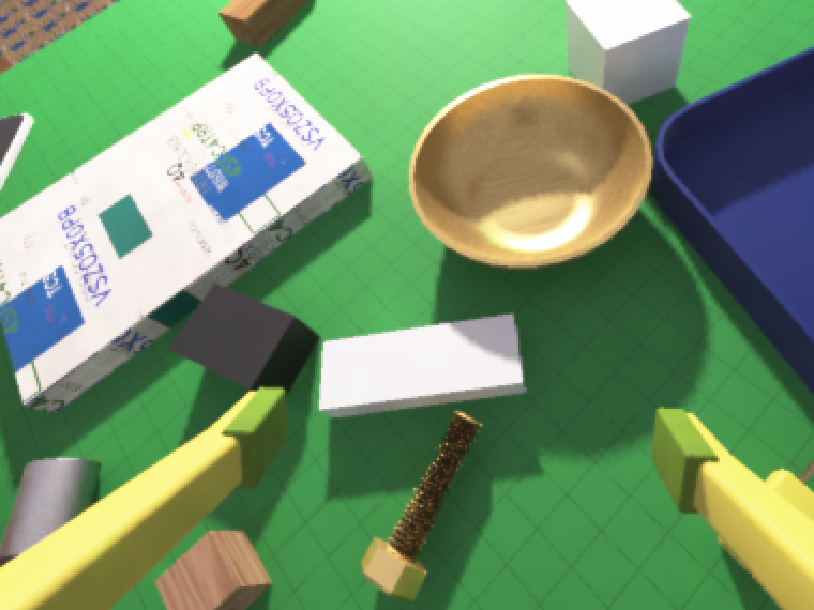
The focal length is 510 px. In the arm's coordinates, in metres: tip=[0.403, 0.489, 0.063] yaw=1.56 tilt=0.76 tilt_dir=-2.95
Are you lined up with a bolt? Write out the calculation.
Bolt: pixel (408, 540)
Where the gripper would land, going straight down: (513, 474)
Offset right in the image ≈ -0.045 m
Offset up in the image ≈ -0.029 m
Image right, in the arm's axes = (cos(yaw), sin(yaw)) = (cos(1.56), sin(1.56)) = (0.011, 1.000)
Image up, in the arm's axes = (-sin(yaw), cos(yaw)) = (-1.000, 0.011)
Move = offset right · image right + offset up · image up = -0.045 · (0.011, 1.000) + (-0.029) · (-1.000, 0.011) = (0.029, -0.045) m
Goal = tip + move = (0.403, 0.489) + (0.029, -0.045) = (0.432, 0.444) m
Distance to move = √(0.029² + (-0.045)²) = 0.054 m
Lined up (within 0.02 m)? 0.054 ≥ 0.02, so no
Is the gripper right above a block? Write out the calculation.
Block: pixel (420, 367)
Where the gripper would land, going straight down: (513, 474)
Offset right in the image ≈ -0.046 m
Offset up in the image ≈ 0.048 m
Image right, in the arm's axes = (cos(yaw), sin(yaw)) = (cos(1.56), sin(1.56)) = (0.011, 1.000)
Image up, in the arm's axes = (-sin(yaw), cos(yaw)) = (-1.000, 0.011)
Move = offset right · image right + offset up · image up = -0.046 · (0.011, 1.000) + 0.048 · (-1.000, 0.011) = (-0.049, -0.045) m
Goal = tip + move = (0.403, 0.489) + (-0.049, -0.045) = (0.354, 0.444) m
Distance to move = √((-0.049)² + (-0.045)²) = 0.067 m
Lined up (within 0.02 m)? 0.067 ≥ 0.02, so no
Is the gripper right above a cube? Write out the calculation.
Cube: pixel (213, 585)
Where the gripper would land, going straight down: (513, 474)
Offset right in the image ≈ -0.127 m
Offset up in the image ≈ -0.050 m
Image right, in the arm's axes = (cos(yaw), sin(yaw)) = (cos(1.56), sin(1.56)) = (0.011, 1.000)
Image up, in the arm's axes = (-sin(yaw), cos(yaw)) = (-1.000, 0.011)
Move = offset right · image right + offset up · image up = -0.127 · (0.011, 1.000) + (-0.050) · (-1.000, 0.011) = (0.049, -0.128) m
Goal = tip + move = (0.403, 0.489) + (0.049, -0.128) = (0.452, 0.361) m
Distance to move = √(0.049² + (-0.128)²) = 0.137 m
Lined up (within 0.02 m)? 0.137 ≥ 0.02, so no
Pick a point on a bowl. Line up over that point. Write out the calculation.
Bowl: pixel (530, 172)
Where the gripper would land, going straight down: (513, 474)
Offset right in the image ≈ 0.011 m
Offset up in the image ≈ 0.181 m
Image right, in the arm's axes = (cos(yaw), sin(yaw)) = (cos(1.56), sin(1.56)) = (0.011, 1.000)
Image up, in the arm's axes = (-sin(yaw), cos(yaw)) = (-1.000, 0.011)
Move = offset right · image right + offset up · image up = 0.011 · (0.011, 1.000) + 0.181 · (-1.000, 0.011) = (-0.181, 0.013) m
Goal = tip + move = (0.403, 0.489) + (-0.181, 0.013) = (0.222, 0.502) m
Distance to move = √((-0.181)² + 0.013²) = 0.181 m
Lined up already (within 0.02 m)? 0.181 ≥ 0.02, so no
